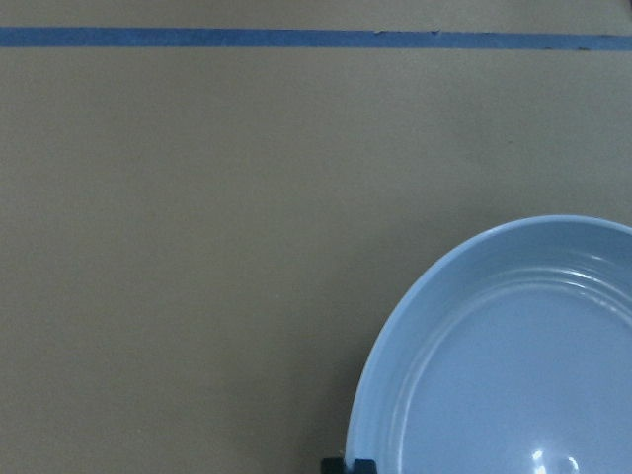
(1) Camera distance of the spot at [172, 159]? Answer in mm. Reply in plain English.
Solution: The camera is separated from the spot at [172, 159] by 192 millimetres.
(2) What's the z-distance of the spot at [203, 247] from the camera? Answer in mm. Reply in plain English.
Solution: The depth of the spot at [203, 247] is 186 millimetres.
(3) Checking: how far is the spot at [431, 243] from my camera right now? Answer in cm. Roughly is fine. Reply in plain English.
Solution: The spot at [431, 243] is at a depth of 21 centimetres.
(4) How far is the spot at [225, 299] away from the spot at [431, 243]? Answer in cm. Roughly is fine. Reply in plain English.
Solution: The spot at [431, 243] lies at a distance from the spot at [225, 299] of about 9 centimetres.
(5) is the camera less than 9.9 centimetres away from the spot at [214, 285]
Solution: no
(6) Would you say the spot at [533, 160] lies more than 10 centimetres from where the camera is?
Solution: yes
